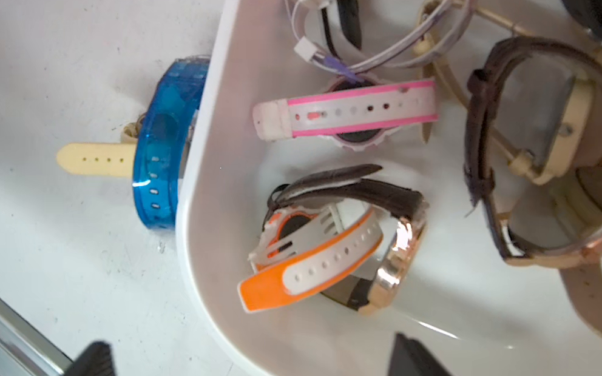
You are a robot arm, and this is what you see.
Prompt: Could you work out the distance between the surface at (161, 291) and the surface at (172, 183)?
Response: 10.5 cm

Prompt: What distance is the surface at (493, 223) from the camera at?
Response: 15.9 cm

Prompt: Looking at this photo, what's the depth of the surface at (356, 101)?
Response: 14.4 cm

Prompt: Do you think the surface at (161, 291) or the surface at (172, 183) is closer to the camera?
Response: the surface at (172, 183)

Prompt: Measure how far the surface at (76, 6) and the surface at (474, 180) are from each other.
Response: 22.7 cm

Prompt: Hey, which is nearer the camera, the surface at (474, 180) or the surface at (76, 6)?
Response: the surface at (474, 180)

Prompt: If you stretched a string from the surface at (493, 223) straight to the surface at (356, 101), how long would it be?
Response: 6.5 cm

